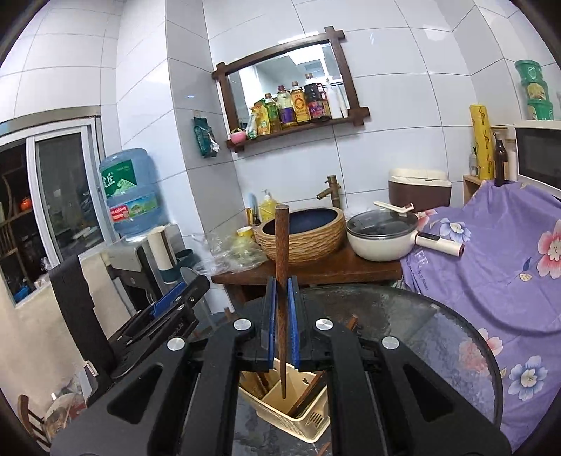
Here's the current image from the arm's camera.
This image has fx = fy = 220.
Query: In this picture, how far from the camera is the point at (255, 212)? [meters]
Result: 1.223m
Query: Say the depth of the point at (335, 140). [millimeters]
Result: 1005mm
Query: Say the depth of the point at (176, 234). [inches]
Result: 38.3in
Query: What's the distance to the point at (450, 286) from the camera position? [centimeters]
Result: 51.9cm
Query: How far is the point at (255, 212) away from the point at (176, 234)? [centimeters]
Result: 46.0cm
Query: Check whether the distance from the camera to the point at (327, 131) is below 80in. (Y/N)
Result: Y
